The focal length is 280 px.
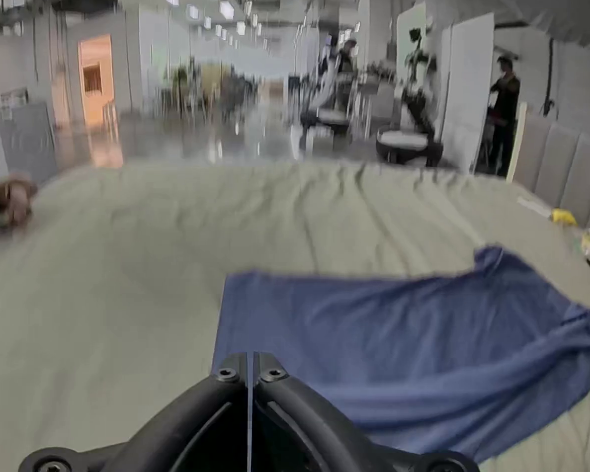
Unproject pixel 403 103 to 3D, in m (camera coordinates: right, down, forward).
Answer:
(1.215, -1.405, 2.729)

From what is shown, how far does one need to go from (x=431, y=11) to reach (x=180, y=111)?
6.208 m

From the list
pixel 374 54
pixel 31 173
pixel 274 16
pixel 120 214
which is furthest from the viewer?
pixel 274 16

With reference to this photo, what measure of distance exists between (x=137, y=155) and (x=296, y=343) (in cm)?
356.1

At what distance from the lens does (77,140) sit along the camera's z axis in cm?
395.2

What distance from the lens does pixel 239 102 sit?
4.666 metres

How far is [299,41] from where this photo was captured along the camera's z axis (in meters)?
5.770

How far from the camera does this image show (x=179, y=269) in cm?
43.3

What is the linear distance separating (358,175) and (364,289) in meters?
0.589

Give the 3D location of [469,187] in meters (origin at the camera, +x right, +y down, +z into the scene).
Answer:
(0.669, -0.177, 0.951)

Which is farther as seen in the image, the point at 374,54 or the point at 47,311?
the point at 374,54

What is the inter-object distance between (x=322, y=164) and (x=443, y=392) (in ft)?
2.826

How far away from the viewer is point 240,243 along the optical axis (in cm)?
51.6

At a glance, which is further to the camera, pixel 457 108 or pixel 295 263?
pixel 457 108

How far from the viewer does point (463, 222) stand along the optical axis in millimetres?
678

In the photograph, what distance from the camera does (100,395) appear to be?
223 millimetres

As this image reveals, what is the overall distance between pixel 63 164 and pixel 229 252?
386.7cm

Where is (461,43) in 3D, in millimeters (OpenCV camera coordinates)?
(2014, -2149, 2430)

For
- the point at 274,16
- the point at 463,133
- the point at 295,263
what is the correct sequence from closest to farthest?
the point at 295,263 → the point at 463,133 → the point at 274,16

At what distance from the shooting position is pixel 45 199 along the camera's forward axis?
25.16 inches

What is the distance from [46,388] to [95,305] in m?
0.150

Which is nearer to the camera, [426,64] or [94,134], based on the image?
[426,64]

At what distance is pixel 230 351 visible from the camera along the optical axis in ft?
1.011
